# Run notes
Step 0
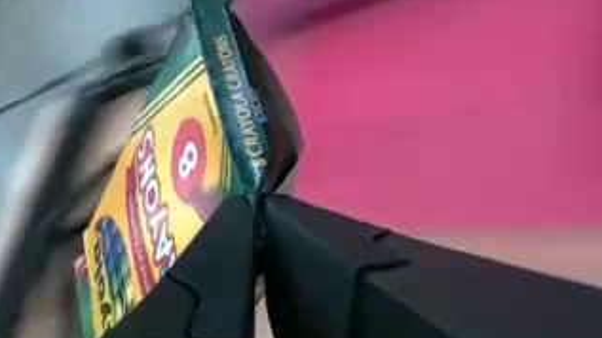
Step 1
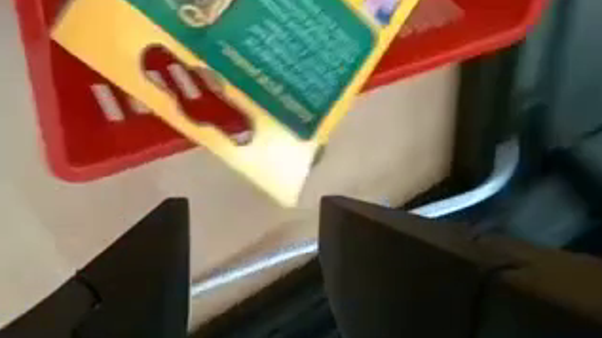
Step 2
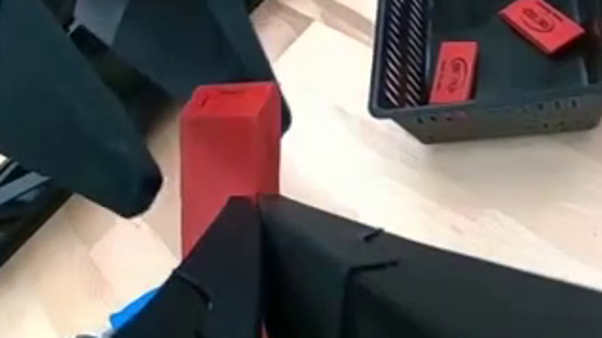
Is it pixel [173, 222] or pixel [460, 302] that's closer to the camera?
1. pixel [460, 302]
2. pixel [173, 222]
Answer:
1. pixel [460, 302]
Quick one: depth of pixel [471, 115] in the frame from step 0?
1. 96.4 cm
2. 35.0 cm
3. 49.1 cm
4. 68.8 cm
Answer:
2. 35.0 cm
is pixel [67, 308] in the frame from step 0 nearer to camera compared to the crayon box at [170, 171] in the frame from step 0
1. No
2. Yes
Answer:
1. No
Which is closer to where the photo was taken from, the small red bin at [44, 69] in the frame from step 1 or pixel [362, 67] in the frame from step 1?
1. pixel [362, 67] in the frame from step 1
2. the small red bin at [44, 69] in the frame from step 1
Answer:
2. the small red bin at [44, 69] in the frame from step 1
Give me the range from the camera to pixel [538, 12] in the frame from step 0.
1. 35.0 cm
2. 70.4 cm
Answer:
1. 35.0 cm
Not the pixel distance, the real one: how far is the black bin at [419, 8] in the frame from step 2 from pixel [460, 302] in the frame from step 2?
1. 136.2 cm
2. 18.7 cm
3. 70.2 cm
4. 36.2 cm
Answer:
4. 36.2 cm
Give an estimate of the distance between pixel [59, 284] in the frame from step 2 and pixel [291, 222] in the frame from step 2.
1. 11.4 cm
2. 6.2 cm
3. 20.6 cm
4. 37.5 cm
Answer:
4. 37.5 cm
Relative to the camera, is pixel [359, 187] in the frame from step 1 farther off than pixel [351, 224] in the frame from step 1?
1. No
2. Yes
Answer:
2. Yes
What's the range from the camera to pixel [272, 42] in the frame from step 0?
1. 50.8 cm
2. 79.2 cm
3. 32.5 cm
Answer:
1. 50.8 cm
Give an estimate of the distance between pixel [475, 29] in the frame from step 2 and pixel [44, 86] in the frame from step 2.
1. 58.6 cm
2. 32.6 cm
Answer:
2. 32.6 cm
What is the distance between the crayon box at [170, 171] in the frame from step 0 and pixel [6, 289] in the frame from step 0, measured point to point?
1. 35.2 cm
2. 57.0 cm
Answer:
2. 57.0 cm
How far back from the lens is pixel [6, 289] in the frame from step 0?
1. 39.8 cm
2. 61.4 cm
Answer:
2. 61.4 cm
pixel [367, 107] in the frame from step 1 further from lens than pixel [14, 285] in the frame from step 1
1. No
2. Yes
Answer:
2. Yes
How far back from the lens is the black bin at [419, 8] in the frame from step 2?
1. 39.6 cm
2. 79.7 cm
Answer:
1. 39.6 cm
